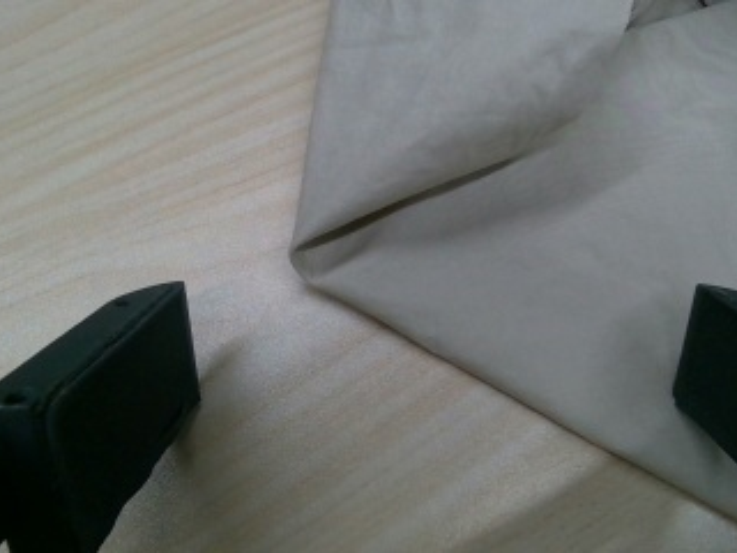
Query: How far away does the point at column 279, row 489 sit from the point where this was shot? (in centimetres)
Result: 9.1 centimetres
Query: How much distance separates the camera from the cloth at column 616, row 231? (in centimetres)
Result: 10.7 centimetres
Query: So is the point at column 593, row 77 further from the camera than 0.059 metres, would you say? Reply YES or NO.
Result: YES
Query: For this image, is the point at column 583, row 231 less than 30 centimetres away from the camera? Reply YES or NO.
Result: YES
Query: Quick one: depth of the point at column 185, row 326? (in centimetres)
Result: 8.4 centimetres
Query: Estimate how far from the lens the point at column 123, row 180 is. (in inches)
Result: 4.8 inches
